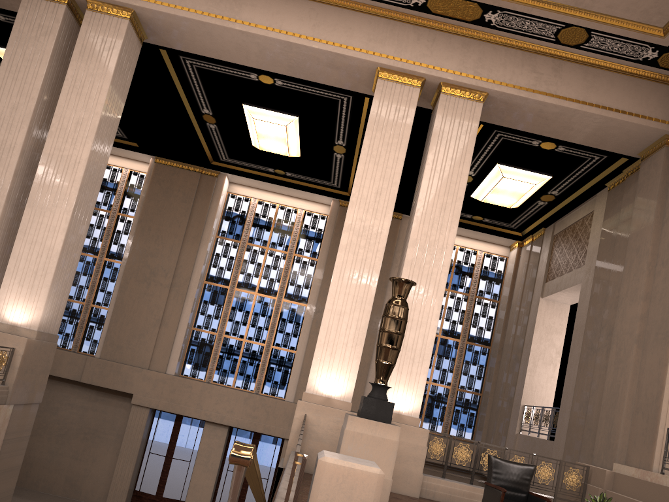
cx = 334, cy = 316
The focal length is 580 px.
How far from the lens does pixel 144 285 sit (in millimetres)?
15348

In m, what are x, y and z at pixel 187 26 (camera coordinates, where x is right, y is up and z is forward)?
(-2.36, 4.67, 9.26)

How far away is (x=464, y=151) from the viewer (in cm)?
909

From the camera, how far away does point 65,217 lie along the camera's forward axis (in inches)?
343

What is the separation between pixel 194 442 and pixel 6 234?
781cm

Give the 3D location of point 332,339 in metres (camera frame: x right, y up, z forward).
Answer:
(-0.02, -0.34, 8.65)

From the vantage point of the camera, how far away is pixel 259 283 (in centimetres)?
1613

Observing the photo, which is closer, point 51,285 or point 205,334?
point 51,285

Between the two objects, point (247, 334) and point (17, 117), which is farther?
point (247, 334)

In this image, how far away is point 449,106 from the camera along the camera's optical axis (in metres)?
9.18

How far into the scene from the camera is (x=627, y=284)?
9.44 metres

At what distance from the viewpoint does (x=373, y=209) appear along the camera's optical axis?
8.93 m

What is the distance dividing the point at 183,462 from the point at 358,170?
9.60 metres

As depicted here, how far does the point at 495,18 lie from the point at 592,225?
4880mm

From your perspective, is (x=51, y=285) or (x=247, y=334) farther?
(x=247, y=334)

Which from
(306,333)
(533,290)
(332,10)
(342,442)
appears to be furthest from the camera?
(306,333)

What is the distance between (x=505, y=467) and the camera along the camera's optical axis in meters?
7.52

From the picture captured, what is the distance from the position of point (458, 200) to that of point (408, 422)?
3512mm

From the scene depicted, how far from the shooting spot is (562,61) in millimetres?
9171

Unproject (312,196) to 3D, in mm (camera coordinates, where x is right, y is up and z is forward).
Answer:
(-611, 3369, 16077)

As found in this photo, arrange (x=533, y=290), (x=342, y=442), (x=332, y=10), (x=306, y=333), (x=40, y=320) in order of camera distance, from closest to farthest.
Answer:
(x=342, y=442) < (x=40, y=320) < (x=332, y=10) < (x=533, y=290) < (x=306, y=333)

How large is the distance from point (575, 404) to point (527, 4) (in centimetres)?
676

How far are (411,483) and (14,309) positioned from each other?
250 inches
